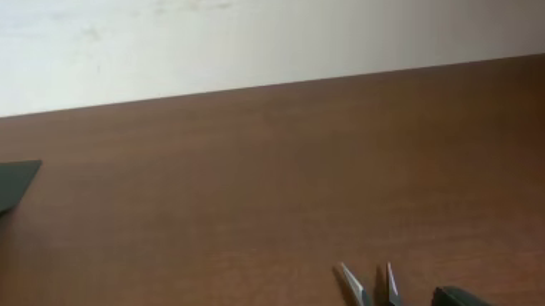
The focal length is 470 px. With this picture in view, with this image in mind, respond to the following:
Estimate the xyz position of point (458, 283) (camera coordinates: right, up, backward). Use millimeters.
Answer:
(124, -89, -339)

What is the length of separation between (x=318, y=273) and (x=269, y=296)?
0.136 ft

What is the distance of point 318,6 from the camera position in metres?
0.599

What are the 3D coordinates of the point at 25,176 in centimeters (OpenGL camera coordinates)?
(-25.6, -2.5, -45.0)

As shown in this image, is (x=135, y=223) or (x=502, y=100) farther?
(x=502, y=100)

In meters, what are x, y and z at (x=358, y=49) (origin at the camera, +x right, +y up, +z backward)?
(0.113, 0.140, -0.644)

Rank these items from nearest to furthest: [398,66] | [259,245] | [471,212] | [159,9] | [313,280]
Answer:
[313,280]
[259,245]
[471,212]
[159,9]
[398,66]

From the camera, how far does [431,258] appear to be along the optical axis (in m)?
0.360

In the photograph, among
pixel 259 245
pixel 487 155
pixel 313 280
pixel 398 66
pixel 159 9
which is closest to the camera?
pixel 313 280

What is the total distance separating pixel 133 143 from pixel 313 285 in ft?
0.893

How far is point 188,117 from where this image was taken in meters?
0.563

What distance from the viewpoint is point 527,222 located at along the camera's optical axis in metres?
0.395

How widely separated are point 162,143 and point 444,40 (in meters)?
0.412

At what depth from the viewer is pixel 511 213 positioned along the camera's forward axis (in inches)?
15.97

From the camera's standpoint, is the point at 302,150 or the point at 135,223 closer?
the point at 135,223

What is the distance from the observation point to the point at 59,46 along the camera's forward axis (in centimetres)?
54.6

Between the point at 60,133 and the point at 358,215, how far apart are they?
1.171ft

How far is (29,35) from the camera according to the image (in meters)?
0.530

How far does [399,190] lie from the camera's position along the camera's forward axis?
0.432 metres

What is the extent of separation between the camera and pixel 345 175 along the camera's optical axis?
0.452 meters

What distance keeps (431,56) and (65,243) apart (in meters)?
0.538

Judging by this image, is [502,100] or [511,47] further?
[511,47]

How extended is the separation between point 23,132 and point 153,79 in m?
0.178
